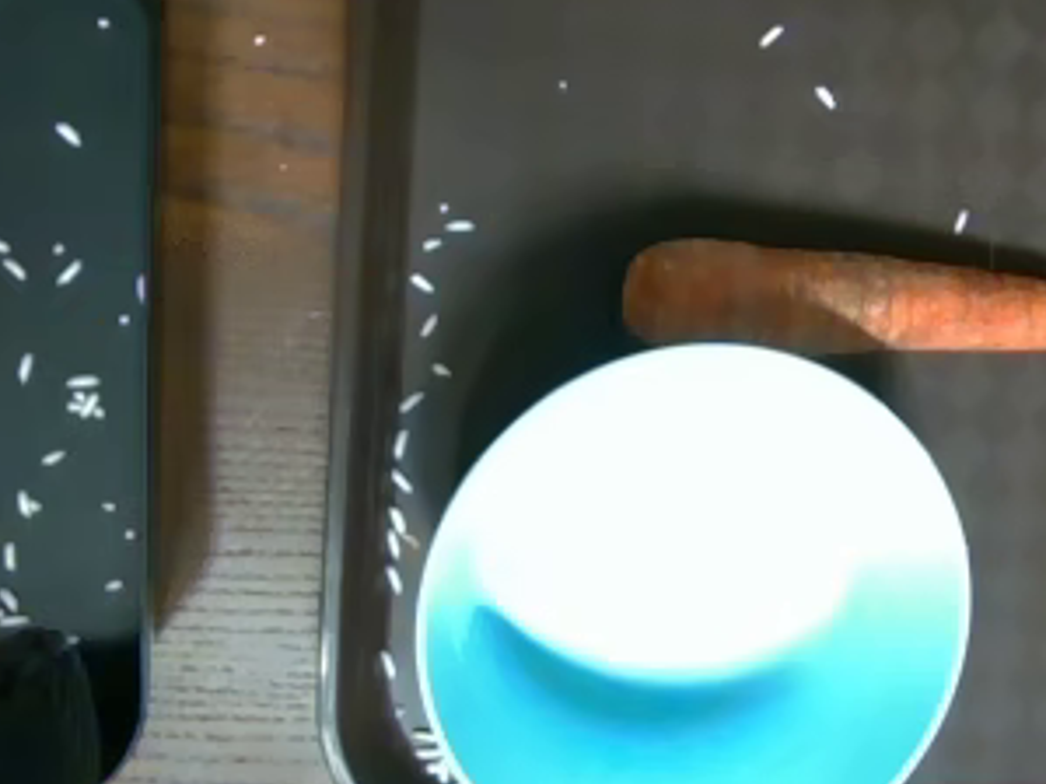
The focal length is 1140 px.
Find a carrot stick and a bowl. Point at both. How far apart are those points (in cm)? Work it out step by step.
Carrot stick: pixel (715, 288), depth ≈ 27.5 cm
Bowl: pixel (697, 593), depth ≈ 28.3 cm
Offset in the image plane ≈ 7.6 cm
Depth offset = 28.3 - 27.5 = 0.8 cm
Straight-line distance = √(offset in the image plane² + depth offset²) = √(7.6² + 0.8²) = 7.6 cm
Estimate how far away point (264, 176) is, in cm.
26.2
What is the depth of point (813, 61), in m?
0.279
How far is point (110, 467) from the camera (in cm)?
26.0
